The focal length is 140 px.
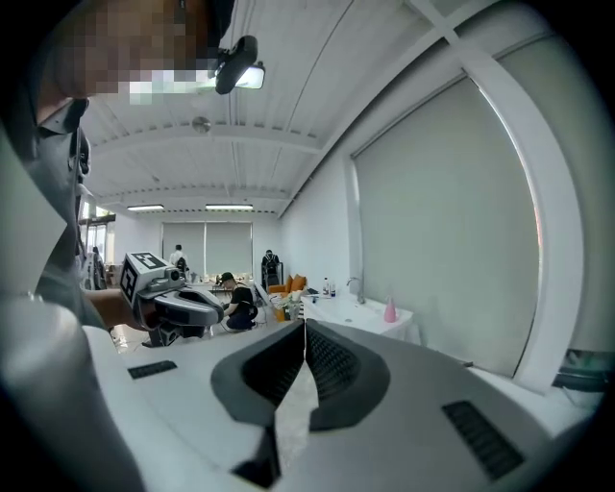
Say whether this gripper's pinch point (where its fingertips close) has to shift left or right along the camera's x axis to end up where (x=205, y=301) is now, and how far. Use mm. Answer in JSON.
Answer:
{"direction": "left", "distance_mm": 153}

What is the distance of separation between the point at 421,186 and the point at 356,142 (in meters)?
1.008

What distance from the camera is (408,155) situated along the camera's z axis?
3.356ft

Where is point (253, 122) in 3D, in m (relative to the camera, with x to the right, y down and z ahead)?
(-0.674, -1.540, 1.396)

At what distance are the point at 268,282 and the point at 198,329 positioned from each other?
3.730m

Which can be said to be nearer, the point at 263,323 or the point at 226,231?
the point at 263,323

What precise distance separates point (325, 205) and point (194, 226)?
453.4cm

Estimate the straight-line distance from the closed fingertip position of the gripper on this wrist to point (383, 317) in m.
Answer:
1.154

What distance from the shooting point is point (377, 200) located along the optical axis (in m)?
1.434

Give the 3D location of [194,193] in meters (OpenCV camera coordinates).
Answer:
(-2.593, -1.238, 2.715)

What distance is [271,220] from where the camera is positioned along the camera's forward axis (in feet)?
16.419

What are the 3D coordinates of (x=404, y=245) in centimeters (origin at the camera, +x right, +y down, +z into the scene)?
(85.2, -1.9, 115.5)

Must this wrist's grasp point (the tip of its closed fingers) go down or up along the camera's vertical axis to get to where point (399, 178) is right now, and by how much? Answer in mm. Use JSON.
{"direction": "up", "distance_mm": 704}

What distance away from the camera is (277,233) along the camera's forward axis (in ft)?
16.561

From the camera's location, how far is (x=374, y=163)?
55.94 inches

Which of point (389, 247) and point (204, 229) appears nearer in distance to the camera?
point (389, 247)

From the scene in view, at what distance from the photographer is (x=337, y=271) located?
1.832 meters

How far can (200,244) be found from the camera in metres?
4.215

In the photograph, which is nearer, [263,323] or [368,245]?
[368,245]

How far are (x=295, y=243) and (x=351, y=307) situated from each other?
2474 mm

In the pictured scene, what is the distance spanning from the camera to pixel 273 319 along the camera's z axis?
2543 millimetres

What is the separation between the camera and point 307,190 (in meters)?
2.818

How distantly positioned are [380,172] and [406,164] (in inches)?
13.07

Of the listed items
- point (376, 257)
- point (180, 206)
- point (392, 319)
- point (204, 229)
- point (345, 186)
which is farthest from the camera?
point (204, 229)

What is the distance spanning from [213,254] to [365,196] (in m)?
4.779

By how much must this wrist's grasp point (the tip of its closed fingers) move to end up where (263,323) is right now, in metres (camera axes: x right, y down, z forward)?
(-0.799, 1.325, 2.305)

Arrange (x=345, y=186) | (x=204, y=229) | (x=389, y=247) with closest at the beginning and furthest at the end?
1. (x=389, y=247)
2. (x=345, y=186)
3. (x=204, y=229)
